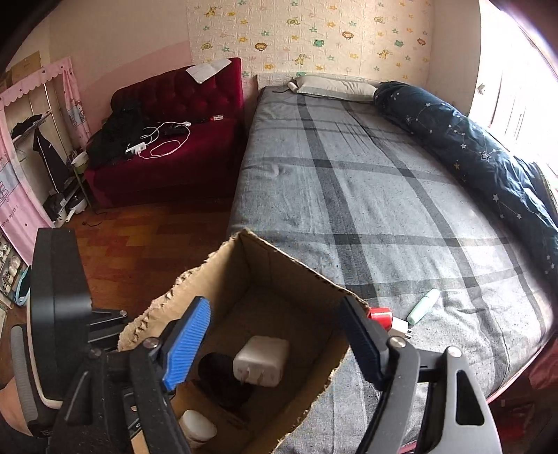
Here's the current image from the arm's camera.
Measured from the camera, the farther of the grey plaid bed @ (366,181) and the spot at pixel (185,180) is the spot at pixel (185,180).
Looking at the pillow @ (331,87) and the pale green tube @ (423,305), the one further back is the pillow.
The red sofa @ (167,139) lies at roughly 124.7 cm from the camera.
Along the camera's viewing axis, the spot at pixel (429,150) is 73.8 cm out.
Straight-line distance, the pale green tube @ (423,305) to the red sofa @ (167,139): 162.0 cm.
Relative to the camera, the spot at pixel (105,139) sits at a depth of 111.5 cm.
Seen from the camera, of the spot at pixel (249,323) and the spot at pixel (159,76) the further one is the spot at pixel (159,76).
The spot at pixel (171,183) is at a depth of 121.6 cm.
